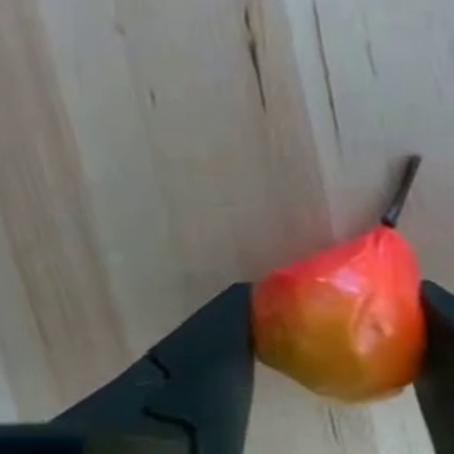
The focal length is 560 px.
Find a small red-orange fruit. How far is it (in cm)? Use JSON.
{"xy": [341, 319], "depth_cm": 8.7}
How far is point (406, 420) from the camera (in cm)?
11.0
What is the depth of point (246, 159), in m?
0.102
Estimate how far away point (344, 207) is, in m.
0.104
